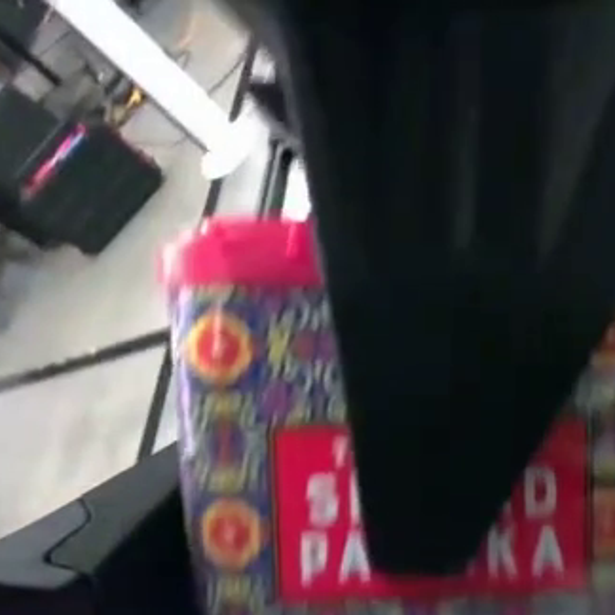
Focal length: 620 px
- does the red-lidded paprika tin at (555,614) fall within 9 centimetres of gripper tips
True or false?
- true
